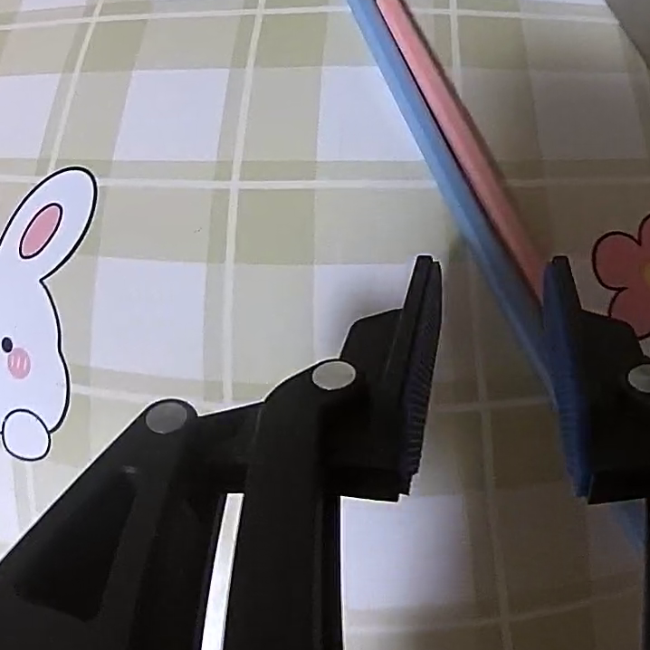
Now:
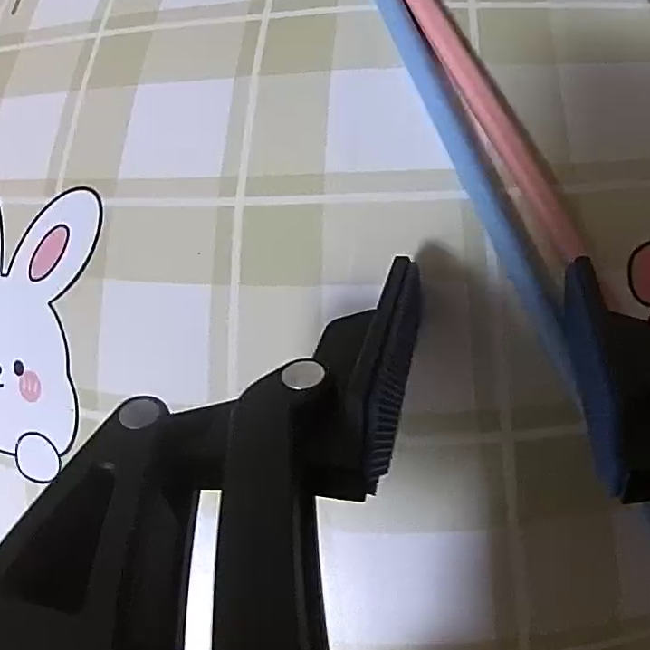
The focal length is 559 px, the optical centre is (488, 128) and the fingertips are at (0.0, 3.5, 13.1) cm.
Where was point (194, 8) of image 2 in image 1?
[188, 0]
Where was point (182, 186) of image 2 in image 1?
[177, 168]
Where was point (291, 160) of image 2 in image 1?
[283, 148]
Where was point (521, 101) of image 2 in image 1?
[496, 103]
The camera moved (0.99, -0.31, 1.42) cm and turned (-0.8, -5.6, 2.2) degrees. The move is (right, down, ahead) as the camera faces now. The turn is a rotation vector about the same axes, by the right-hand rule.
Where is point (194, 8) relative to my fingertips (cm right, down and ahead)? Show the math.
Match in image 1: (188, 0)
Lens distortion: noticeable, but triangulation still works here
Without the rotation = (188, 0) rotated by (0.8, 5.6, -2.2) degrees = (250, 8)
Shift in x = 250 - 194 = 56 px
Pixels from centre = 250 - 488 = -238 px
Depth = (focal length * move right - pixels from centre * move ahead) / shift = (559 * 0.99 - (-238) * 1.42) / 56 = (553.41 - (-337.96)) / 56 = 891.37 / 56 = 15.9 cm
Right of the camera ~ -9.5 cm
Down from the camera ~ -3.9 cm
Offset = (right, down, depth) - fingertips = (-9.5, -3.9, 15.9) - (0.0, 3.5, 13.1) = (-9.5, -7.4, 2.8) cm
Between the fingers? no
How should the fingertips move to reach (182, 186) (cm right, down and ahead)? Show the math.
Match in image 1: (177, 168)
Lens distortion: noticeable, but triangulation still works here
Without the rotation = (177, 168) rotated by (0.8, 5.6, -2.2) degrees = (247, 169)
Shift in x = 247 - 182 = 65 px
Pixels from centre = 247 - 488 = -241 px
Depth = (focal length * move right - pixels from centre * move ahead) / shift = (559 * 0.99 - (-241) * 1.42) / 65 = (553.41 - (-342.22)) / 65 = 895.63 / 65 = 13.8 cm
Right of the camera ~ -8.5 cm
Down from the camera ~ 1.6 cm
Offset = (right, down, depth) - fingertips = (-8.5, 1.6, 13.8) - (0.0, 3.5, 13.1) = (-8.5, -1.9, 0.7) cm
Between the fingers? no
